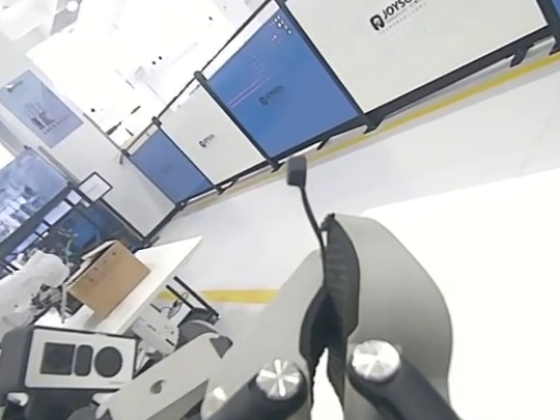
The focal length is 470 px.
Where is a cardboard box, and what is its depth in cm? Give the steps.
Pixel: (111, 272)
Opposite edges: (81, 302), (131, 252)
Span in the image = √((131 - 81)² + (302 - 252)²) = 71 px
Real span ≈ 23.2 cm
Distance = focal length · real span / span in the image = 470 · 23.2 / 71 = 153.6 cm
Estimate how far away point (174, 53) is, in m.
5.287
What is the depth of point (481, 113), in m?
2.264
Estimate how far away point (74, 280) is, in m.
1.561
